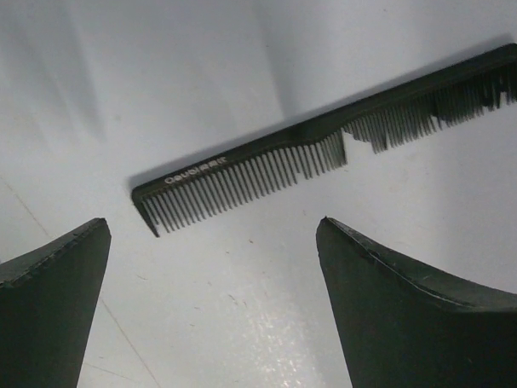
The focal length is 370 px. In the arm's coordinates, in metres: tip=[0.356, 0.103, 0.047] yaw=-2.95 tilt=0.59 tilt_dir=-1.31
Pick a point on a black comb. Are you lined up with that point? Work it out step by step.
Black comb: at (448, 97)
Going straight down, the gripper lands at: (216, 199)
Error right in the image ≈ 0.104 m
Error up in the image ≈ 0.050 m
Image right, in the arm's axes = (cos(yaw), sin(yaw)) = (cos(-2.95), sin(-2.95)) = (-0.982, -0.190)
Image up, in the arm's axes = (-sin(yaw), cos(yaw)) = (0.190, -0.982)
Move = error right × image right + error up × image up = 0.104 × (-0.982, -0.190) + 0.050 × (0.190, -0.982) = (-0.093, -0.069) m
Goal = tip + move = (0.356, 0.103) + (-0.093, -0.069) = (0.263, 0.034) m
Length of the move = √((-0.093)² + (-0.069)²) = 0.116 m
Lined up (within 0.02 m)? 0.116 ≥ 0.02, so no
